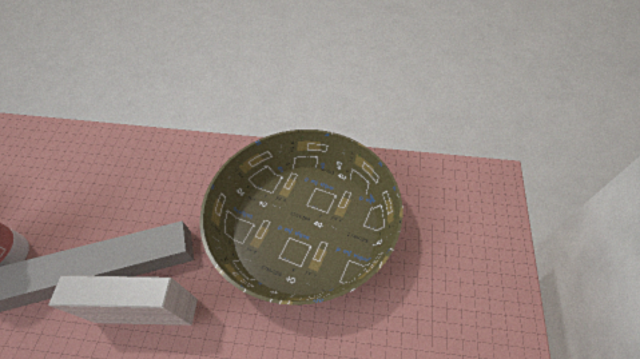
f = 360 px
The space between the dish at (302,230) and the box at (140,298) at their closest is 2.3 cm.
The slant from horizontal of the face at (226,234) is 64 deg.
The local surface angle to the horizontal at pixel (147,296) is 0 deg.
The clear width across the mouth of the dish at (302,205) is 14.1 cm.
